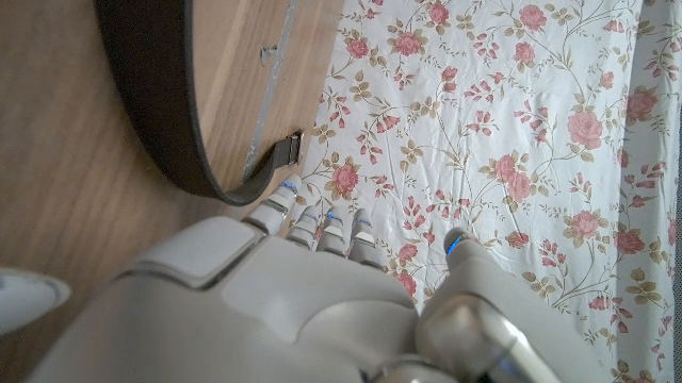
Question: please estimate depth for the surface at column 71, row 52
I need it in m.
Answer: 0.077m

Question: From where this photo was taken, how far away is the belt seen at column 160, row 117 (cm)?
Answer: 9.6cm

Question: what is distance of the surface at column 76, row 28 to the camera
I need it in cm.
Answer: 7.7cm

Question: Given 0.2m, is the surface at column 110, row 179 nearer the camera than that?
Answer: yes

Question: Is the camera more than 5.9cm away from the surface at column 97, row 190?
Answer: yes

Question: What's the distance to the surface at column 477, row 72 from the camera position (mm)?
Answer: 557mm

